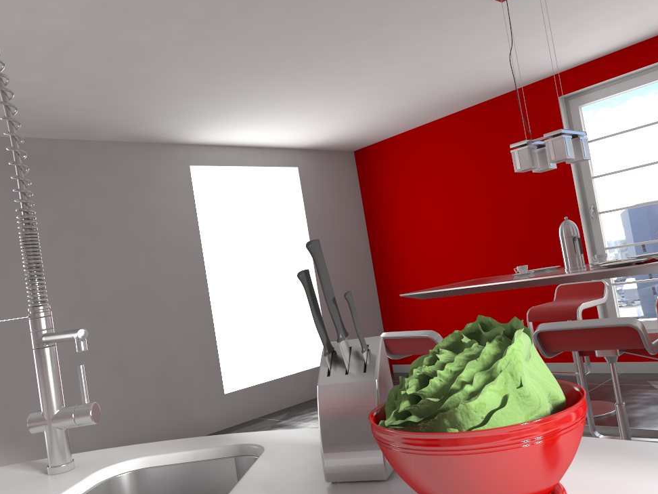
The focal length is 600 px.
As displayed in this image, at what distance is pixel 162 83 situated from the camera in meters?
3.94

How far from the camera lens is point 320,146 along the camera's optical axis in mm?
6519

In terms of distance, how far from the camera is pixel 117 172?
5.05 meters

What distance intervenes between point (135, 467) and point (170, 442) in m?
0.10

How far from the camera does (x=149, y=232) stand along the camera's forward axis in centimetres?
516

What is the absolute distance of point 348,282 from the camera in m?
6.65

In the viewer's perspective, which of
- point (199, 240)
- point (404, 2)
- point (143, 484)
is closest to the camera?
point (143, 484)

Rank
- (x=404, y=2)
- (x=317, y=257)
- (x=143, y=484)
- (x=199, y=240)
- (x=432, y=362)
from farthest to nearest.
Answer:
(x=199, y=240) → (x=404, y=2) → (x=143, y=484) → (x=317, y=257) → (x=432, y=362)

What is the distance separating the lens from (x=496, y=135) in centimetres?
567

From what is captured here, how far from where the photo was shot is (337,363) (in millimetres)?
853

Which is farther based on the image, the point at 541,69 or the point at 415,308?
the point at 415,308

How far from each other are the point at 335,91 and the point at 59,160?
7.33 feet

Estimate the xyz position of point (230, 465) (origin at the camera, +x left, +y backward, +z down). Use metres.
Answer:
(0.18, -1.10, 0.40)

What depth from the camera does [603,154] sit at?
5.08m

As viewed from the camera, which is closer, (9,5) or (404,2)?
(9,5)

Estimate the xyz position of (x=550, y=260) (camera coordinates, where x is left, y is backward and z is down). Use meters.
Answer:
(-1.99, -5.37, 0.12)

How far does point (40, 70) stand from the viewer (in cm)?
346

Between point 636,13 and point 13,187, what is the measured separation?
4598mm

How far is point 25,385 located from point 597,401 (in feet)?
13.4

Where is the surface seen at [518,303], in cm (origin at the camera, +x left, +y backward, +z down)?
(-178, -564, 54)

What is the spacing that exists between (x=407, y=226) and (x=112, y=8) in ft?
13.8

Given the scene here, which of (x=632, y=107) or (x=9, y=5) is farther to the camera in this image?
(x=632, y=107)

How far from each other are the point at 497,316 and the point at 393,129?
2.18 metres
